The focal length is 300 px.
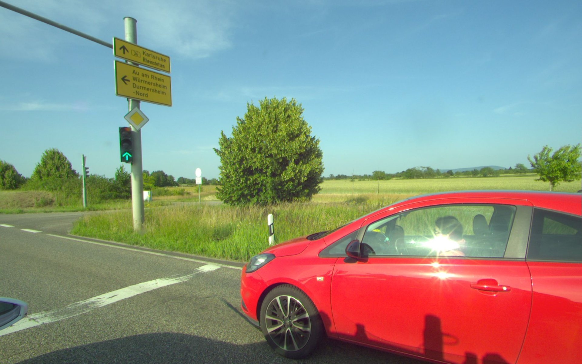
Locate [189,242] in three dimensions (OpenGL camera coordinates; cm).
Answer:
(-274, -141, -798)

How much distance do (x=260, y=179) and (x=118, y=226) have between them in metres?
8.56

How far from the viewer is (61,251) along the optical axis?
297 inches

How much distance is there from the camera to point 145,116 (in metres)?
10.4

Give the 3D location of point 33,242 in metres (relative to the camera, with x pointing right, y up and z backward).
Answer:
(-7.51, -1.55, -8.68)

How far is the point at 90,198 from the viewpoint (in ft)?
87.3

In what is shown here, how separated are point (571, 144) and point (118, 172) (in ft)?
125

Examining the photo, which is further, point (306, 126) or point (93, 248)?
point (306, 126)

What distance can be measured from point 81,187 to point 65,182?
77.2 inches

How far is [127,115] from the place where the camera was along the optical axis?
32.9ft

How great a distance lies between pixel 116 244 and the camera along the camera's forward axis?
8.51 metres

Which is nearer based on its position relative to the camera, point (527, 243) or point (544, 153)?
point (527, 243)

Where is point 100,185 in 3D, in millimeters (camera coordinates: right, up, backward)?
(-18683, 235, -29172)

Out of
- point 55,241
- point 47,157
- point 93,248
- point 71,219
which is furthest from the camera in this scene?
point 47,157

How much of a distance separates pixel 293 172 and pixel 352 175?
1652 centimetres

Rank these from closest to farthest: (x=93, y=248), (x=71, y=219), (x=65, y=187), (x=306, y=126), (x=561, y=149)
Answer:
(x=93, y=248), (x=71, y=219), (x=306, y=126), (x=561, y=149), (x=65, y=187)

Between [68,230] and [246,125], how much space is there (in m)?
10.6

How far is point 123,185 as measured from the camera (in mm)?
30468

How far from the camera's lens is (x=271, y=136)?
1716 centimetres

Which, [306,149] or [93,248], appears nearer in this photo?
[93,248]

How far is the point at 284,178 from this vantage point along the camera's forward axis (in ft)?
56.5

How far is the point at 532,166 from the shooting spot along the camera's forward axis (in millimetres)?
22175

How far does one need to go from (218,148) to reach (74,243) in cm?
1084
